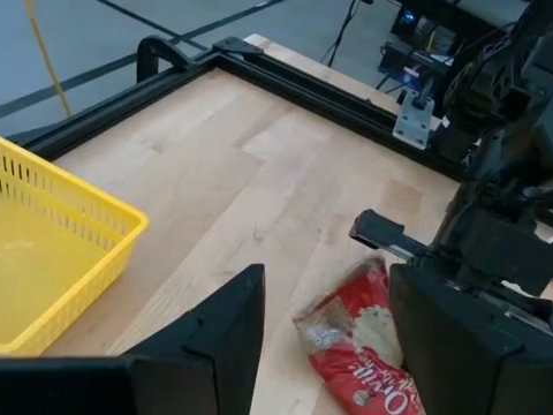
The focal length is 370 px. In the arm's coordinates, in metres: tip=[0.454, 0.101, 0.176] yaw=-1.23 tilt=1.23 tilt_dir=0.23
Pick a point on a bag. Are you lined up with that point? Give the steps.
Bag: at (363, 339)
Where the gripper would land if it went straight down: below the image
Offset right in the image ≈ 0.087 m
Offset up in the image ≈ 0.074 m
Image right, in the arm's axes = (cos(yaw), sin(yaw)) = (cos(-1.23), sin(-1.23)) = (0.334, -0.942)
Image up, in the arm's axes = (-sin(yaw), cos(yaw)) = (0.942, 0.334)
Move = offset right × image right + offset up × image up = 0.087 × (0.334, -0.942) + 0.074 × (0.942, 0.334) = (0.099, -0.057) m
New position = tip + move = (0.454, 0.101) + (0.099, -0.057) = (0.553, 0.044) m
Length of the move = √(0.099² + (-0.057)²) = 0.114 m
Lined up (within 0.02 m)? 0.114 ≥ 0.02, so no
